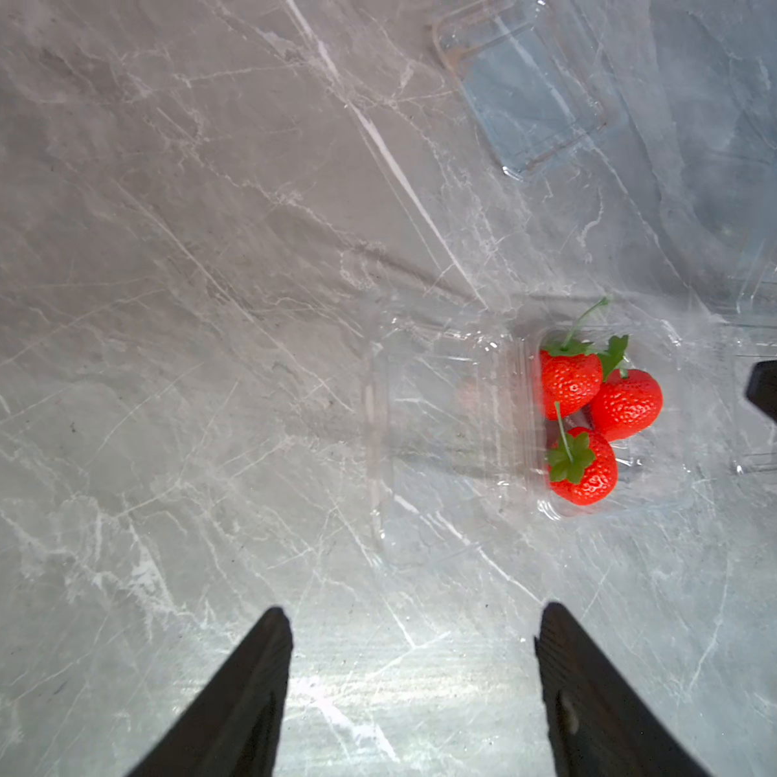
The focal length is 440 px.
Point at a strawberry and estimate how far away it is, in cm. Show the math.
Position in the image: (581, 457)
Edge pixels: (548, 454), (614, 454)
Span in pixels = 614 - 548 = 66 px
Actual span: about 3.6 cm
Distance from the camera = focal length * actual span / span in pixels = 440 * 3.6 / 66 = 24.0 cm
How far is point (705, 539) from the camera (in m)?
0.296
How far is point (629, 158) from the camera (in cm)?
30.6
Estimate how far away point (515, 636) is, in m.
0.250
